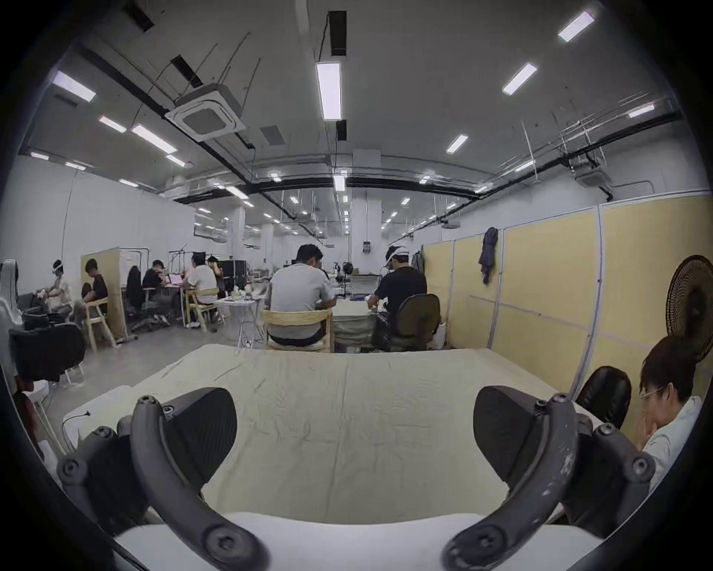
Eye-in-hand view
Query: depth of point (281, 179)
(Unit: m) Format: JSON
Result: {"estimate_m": 6.13}
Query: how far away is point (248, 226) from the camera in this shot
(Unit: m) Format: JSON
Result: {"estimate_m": 7.59}
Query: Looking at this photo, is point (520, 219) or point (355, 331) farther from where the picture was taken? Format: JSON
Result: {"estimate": "point (520, 219)"}
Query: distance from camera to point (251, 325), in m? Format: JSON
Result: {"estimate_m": 2.15}
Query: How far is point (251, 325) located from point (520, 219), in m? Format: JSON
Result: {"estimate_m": 7.59}
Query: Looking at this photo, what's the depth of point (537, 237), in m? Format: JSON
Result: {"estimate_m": 1.13}
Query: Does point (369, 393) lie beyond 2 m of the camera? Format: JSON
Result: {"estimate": false}
